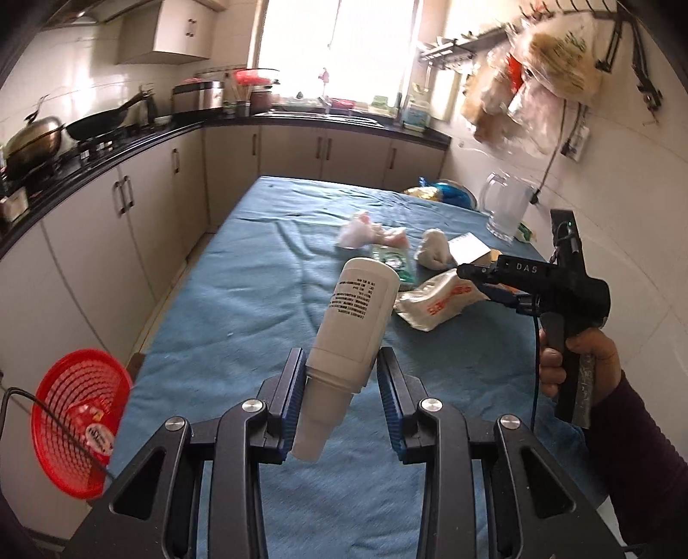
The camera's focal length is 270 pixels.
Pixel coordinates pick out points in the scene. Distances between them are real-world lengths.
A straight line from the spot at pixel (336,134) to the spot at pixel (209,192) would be 0.87 meters long.
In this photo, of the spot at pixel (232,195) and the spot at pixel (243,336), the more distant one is the spot at pixel (232,195).
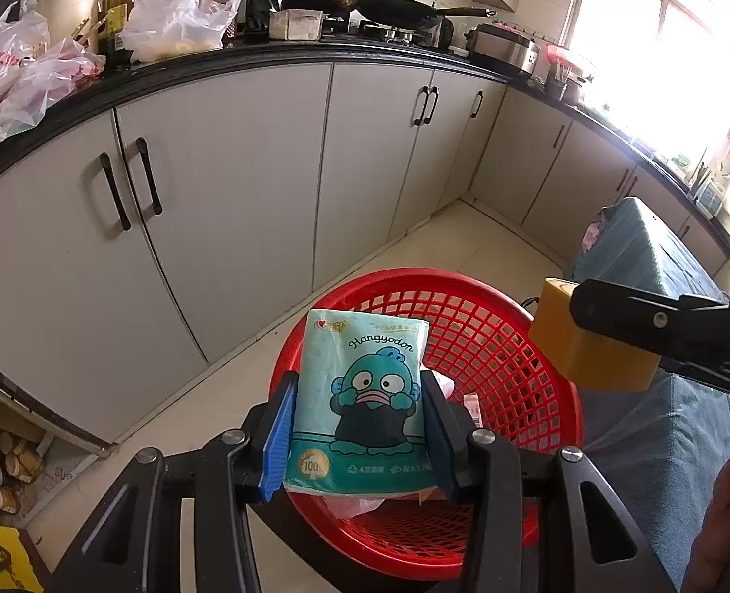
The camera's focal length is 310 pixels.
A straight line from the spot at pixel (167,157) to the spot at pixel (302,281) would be 0.57 meters long.
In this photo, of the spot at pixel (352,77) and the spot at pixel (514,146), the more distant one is the spot at pixel (514,146).
